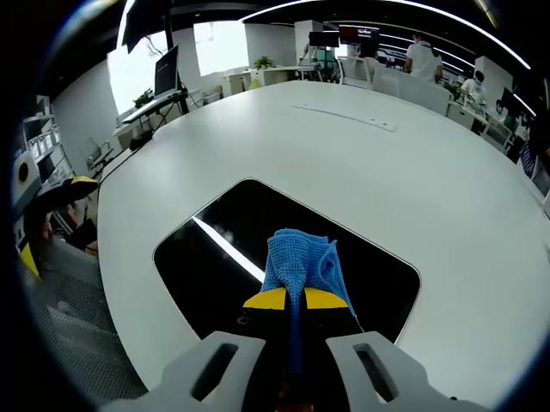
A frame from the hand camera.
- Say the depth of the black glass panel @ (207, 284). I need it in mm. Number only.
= 133
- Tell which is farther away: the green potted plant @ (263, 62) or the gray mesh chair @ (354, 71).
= green potted plant
